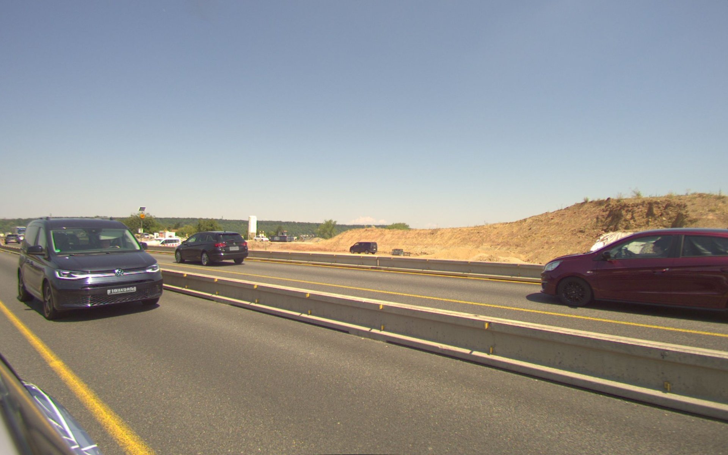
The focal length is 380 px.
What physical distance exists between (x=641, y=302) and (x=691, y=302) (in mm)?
649

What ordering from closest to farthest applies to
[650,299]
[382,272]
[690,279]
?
[690,279]
[650,299]
[382,272]

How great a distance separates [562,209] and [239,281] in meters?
46.4

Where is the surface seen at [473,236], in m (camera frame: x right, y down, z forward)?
(17.10, 1.53, 56.12)

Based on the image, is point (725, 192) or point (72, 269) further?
point (725, 192)

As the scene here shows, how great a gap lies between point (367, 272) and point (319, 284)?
356 cm

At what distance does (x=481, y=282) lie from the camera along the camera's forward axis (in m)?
10.6

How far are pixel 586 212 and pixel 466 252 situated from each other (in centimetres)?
1382

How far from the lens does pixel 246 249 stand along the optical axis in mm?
16114

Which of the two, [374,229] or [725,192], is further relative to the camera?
[374,229]

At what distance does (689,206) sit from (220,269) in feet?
120

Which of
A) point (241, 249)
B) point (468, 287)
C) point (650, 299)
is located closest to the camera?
point (650, 299)

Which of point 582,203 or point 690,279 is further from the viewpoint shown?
point 582,203

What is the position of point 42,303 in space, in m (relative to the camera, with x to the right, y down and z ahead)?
(-6.24, 1.49, 7.48)

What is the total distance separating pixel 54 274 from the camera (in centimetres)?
730

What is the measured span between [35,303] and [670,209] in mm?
41626

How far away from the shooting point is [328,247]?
76679mm

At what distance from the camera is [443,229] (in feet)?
209

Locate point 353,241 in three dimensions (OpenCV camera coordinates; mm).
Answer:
(-1033, 2982, 75200)

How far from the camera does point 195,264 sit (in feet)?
59.4

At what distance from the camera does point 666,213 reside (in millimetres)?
32626

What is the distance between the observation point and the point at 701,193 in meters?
34.6

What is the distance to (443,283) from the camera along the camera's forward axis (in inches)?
410
